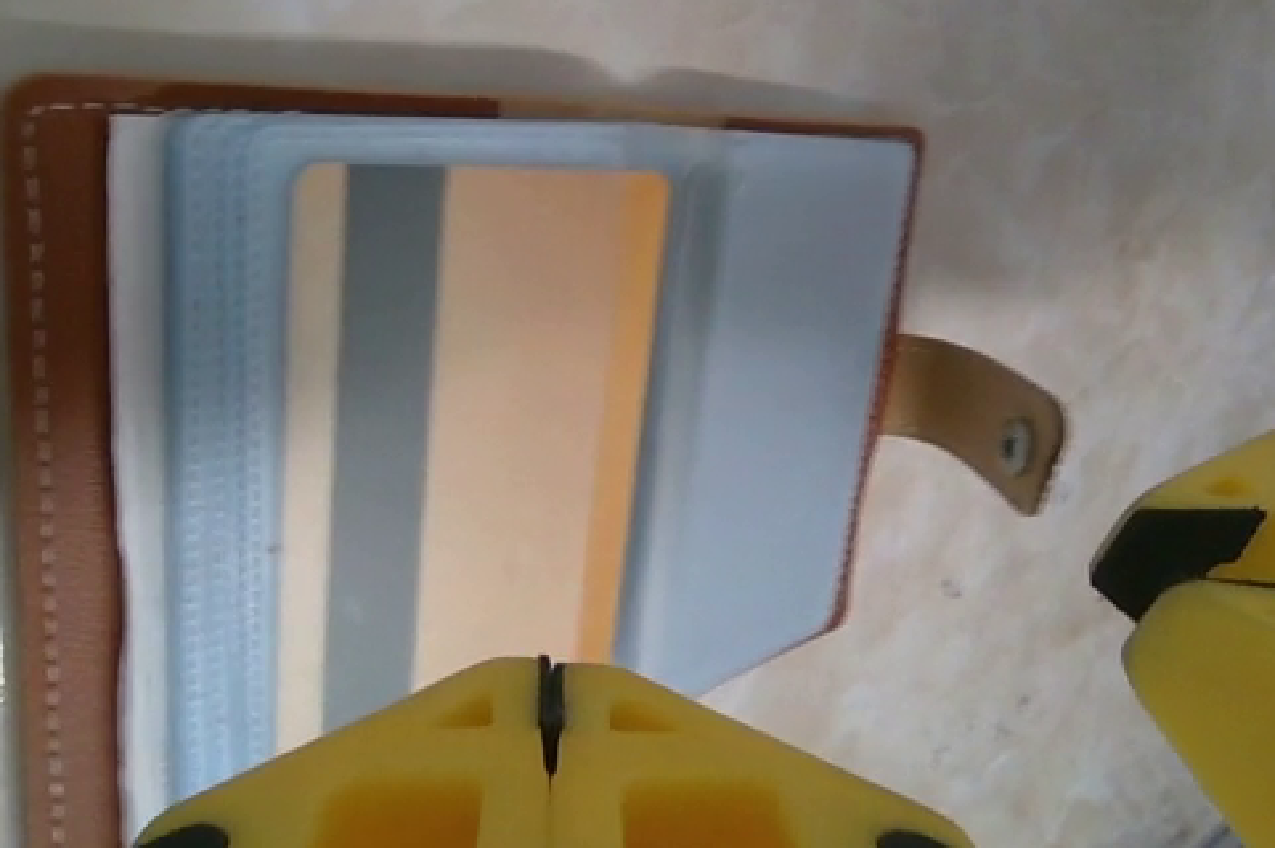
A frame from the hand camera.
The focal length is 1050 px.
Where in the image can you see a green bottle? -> Can't see any green bottle.
Give the pixel coordinates of a credit card. -> (x=483, y=406)
